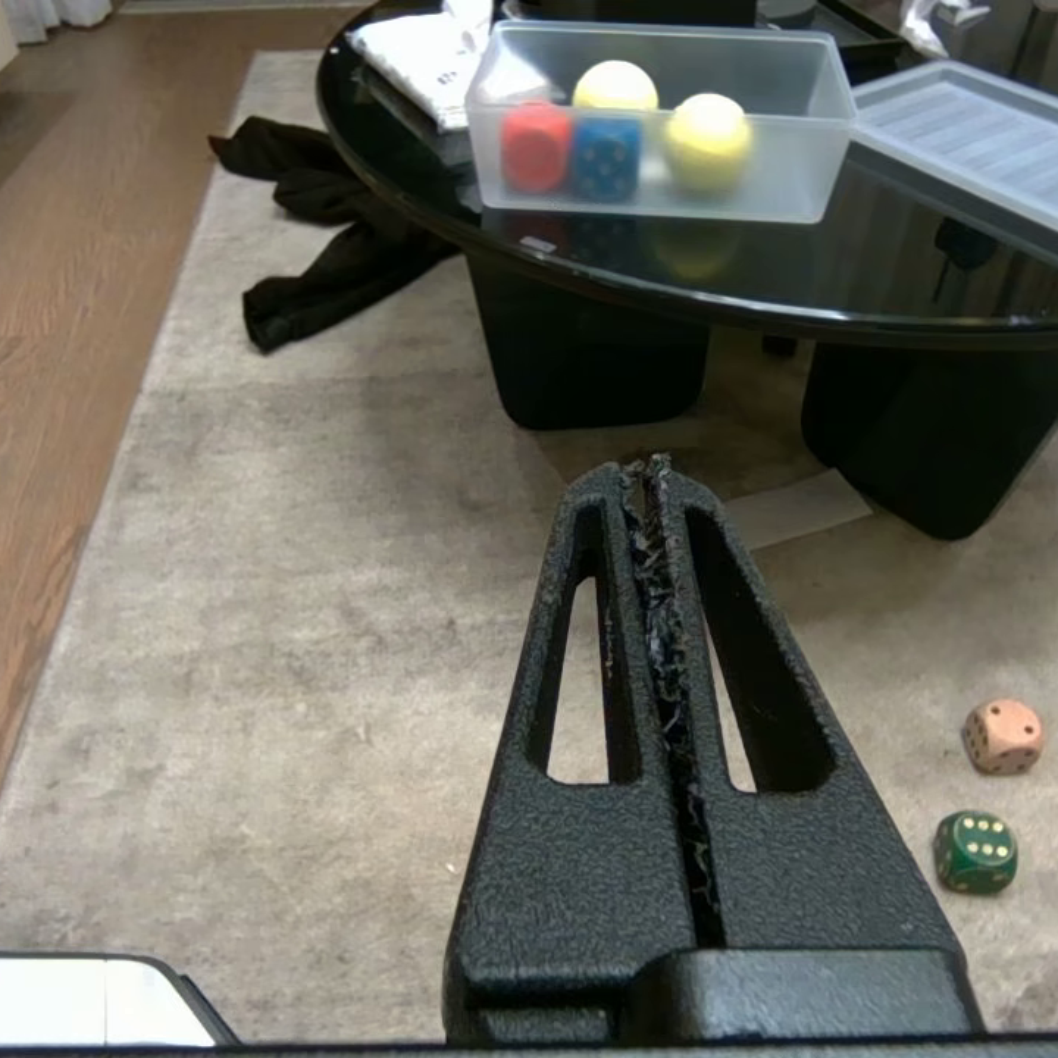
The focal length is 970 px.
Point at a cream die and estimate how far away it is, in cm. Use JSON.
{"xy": [1001, 738], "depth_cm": 79.7}
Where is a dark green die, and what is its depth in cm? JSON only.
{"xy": [974, 854], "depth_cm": 71.6}
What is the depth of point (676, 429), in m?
1.15
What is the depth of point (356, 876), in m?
0.75
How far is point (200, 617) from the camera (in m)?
0.94
